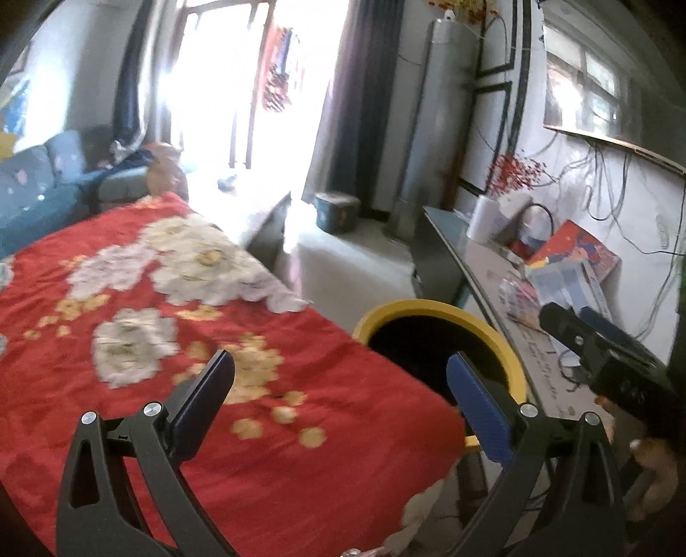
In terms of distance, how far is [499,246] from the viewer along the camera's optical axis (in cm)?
101.0

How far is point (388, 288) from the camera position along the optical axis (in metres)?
1.41

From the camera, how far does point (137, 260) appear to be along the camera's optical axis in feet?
1.01

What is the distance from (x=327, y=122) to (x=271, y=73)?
1223mm

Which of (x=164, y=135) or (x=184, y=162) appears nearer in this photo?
(x=184, y=162)

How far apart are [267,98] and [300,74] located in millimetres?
464

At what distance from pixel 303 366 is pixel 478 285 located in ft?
2.15

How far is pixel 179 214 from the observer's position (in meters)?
0.46

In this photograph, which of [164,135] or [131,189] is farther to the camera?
[164,135]

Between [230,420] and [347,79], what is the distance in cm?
210.1

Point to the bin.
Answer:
(433, 309)

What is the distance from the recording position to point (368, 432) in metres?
0.17

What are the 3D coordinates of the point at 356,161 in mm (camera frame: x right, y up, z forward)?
(114, 924, 1883)

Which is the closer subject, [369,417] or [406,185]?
[369,417]

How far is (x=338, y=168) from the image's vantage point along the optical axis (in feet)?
6.36

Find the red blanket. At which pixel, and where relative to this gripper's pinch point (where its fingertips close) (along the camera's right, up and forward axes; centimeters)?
[171, 342], offset (-16.6, -2.6, 8.3)

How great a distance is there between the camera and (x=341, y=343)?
0.830 ft

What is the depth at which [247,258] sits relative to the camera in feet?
1.16

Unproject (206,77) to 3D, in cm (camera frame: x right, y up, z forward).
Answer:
(-132.7, 200.3, 174.8)
